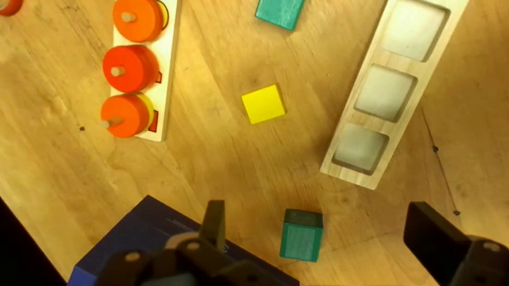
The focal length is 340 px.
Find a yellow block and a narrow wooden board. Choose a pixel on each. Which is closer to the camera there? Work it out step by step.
Yellow block: at (262, 103), depth: about 29.7 cm
Narrow wooden board: at (416, 26), depth: about 26.1 cm
Depths: 26.1 < 29.7
Closer: narrow wooden board
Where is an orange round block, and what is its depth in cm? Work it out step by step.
Location: (137, 14)
Opposite edges: (113, 21), (162, 21)
Span in pixels = 162 - 113 = 49 px
True span: about 3.8 cm
Distance from the camera = focal length * true span / span in pixels = 340 * 3.8 / 49 = 26.4 cm
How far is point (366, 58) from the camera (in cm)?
26.7
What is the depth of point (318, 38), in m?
0.280
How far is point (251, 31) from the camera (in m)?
0.286
